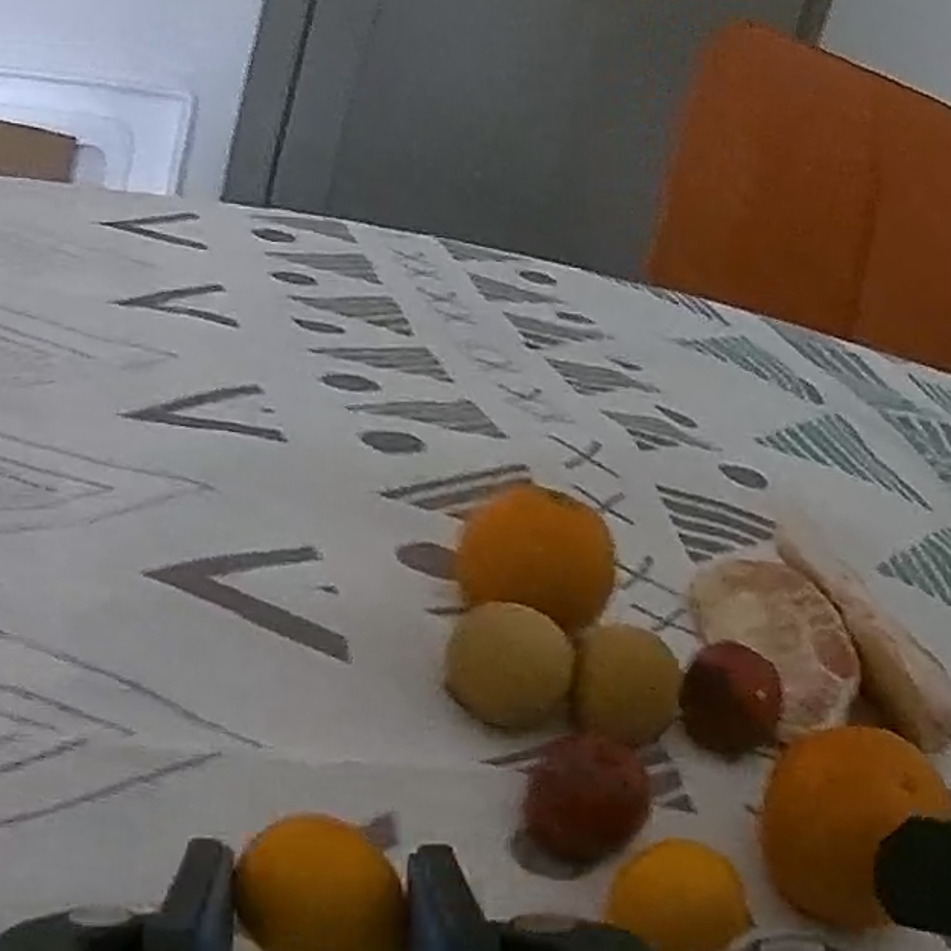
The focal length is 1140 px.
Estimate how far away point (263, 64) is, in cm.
153.3
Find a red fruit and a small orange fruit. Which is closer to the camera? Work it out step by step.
Red fruit: pixel (731, 703), depth ~ 24.3 cm
Small orange fruit: pixel (840, 785), depth ~ 20.3 cm
Depths: 20.3 < 24.3
Closer to the camera: small orange fruit
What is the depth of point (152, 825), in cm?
19.4
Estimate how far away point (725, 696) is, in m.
0.24
